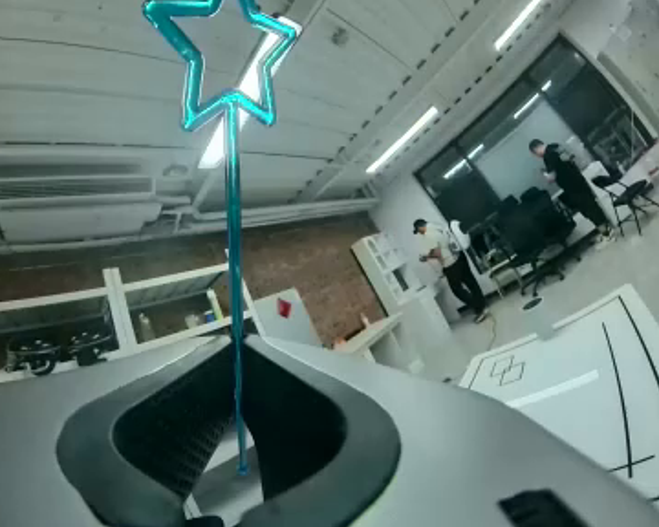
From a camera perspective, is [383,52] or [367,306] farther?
[367,306]

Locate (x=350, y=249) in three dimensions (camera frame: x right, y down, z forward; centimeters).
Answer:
(36.5, -22.9, 490.9)

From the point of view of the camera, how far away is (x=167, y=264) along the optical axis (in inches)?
100.46

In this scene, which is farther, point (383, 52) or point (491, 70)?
point (491, 70)

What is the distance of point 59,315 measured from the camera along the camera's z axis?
144.9cm

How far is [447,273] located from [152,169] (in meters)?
4.289

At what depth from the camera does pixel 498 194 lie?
4.685 m

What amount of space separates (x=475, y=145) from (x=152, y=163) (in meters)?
5.196

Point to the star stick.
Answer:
(237, 280)

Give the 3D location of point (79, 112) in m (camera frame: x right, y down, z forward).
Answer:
(-1.620, -0.957, 1.148)

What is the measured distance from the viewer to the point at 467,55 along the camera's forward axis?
3.104 metres

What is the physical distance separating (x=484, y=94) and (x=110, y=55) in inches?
217.44

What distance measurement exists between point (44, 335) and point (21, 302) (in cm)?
56.8

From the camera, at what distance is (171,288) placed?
2071 millimetres

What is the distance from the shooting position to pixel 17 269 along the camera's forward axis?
4.737 feet

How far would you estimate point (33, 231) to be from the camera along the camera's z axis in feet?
4.632

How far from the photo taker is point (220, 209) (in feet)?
11.176

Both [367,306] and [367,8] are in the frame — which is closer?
[367,8]
